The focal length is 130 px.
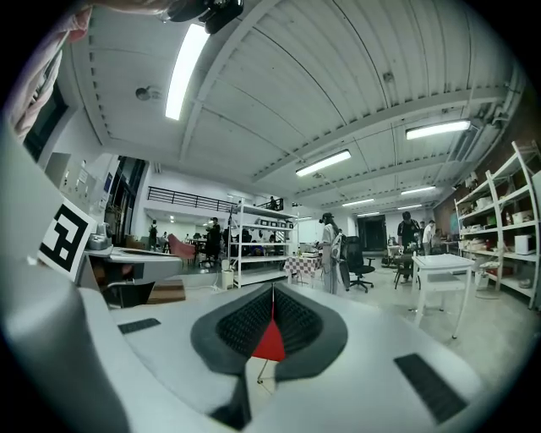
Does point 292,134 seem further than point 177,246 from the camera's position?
No

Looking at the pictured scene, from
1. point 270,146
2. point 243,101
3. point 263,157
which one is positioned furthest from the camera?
point 263,157

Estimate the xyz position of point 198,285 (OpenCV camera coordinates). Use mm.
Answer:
(-1623, 1483, 2391)

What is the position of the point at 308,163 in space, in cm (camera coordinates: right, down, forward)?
(89.5, -132.0, 289.6)

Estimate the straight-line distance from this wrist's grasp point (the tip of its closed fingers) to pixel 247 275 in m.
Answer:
3.313

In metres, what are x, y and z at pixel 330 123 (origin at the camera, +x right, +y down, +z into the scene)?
(0.972, -1.557, 1.721)

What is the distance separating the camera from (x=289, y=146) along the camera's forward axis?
7.813ft

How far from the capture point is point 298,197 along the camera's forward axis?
4688 mm

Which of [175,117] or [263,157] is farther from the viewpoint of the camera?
[263,157]

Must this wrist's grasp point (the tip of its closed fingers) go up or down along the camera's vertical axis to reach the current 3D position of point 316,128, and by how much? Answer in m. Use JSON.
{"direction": "up", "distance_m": 1.584}

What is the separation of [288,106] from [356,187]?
3.534 m

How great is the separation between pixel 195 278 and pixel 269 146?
3202mm

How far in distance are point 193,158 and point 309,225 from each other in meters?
5.084

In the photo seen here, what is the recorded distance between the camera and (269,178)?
12.358 ft

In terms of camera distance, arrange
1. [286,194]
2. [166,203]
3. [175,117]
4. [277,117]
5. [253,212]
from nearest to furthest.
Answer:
[175,117], [277,117], [253,212], [286,194], [166,203]

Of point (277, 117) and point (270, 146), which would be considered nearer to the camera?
point (277, 117)

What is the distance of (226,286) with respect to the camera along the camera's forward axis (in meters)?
2.529

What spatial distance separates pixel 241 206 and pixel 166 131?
84.29 inches

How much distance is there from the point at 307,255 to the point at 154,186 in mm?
8400

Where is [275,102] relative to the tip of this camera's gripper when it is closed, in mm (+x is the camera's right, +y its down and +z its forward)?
(50, -1677, 1331)

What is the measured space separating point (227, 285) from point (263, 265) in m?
1.813

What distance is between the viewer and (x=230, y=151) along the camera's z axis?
8.264ft

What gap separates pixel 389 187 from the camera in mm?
3493

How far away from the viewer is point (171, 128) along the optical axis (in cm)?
164.5

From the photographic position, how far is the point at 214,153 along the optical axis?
2.543 metres

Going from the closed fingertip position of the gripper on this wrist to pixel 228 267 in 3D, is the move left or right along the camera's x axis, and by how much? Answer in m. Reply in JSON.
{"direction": "left", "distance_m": 0.999}

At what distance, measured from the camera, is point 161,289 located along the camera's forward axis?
165.7cm
